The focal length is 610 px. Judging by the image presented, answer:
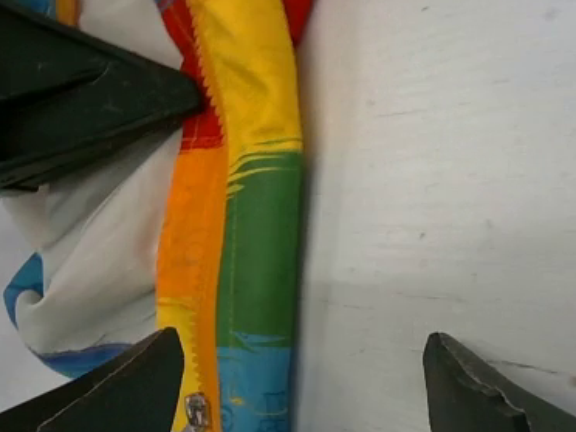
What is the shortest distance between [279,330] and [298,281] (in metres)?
0.02

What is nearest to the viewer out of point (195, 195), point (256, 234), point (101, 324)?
point (256, 234)

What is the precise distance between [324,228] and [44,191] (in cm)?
13.8

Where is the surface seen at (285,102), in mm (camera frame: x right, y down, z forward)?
(0, -33, 185)

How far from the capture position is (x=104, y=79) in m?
0.22

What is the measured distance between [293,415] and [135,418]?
7.6 cm

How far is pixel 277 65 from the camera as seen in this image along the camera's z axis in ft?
0.61

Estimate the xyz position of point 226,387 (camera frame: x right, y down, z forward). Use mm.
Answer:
(-19, 54, 186)

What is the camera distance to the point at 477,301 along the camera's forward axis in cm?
14.3

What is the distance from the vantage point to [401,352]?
0.16 m

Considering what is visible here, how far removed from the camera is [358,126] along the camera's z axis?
7.06 inches

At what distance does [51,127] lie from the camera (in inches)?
8.63

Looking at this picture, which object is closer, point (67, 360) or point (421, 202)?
point (421, 202)

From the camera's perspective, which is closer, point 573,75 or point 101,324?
point 573,75

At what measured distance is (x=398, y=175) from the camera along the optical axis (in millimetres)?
166

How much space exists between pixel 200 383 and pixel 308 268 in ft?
0.18

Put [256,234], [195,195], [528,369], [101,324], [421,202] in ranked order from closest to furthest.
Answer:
[528,369]
[421,202]
[256,234]
[195,195]
[101,324]

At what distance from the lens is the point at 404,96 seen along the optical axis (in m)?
0.17

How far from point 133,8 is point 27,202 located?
96 millimetres

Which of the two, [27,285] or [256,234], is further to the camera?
[27,285]

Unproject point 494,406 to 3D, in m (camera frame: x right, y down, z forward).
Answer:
(0.034, 0.031, 0.094)

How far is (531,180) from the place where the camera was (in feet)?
0.45

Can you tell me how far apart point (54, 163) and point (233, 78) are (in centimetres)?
7.5
